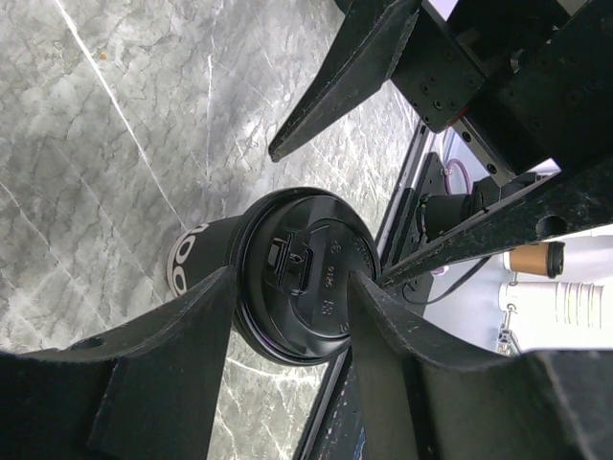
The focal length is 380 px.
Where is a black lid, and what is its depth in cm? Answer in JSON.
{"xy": [305, 248], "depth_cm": 16.6}
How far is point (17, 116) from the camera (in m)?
0.191
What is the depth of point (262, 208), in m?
0.163
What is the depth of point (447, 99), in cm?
17.1
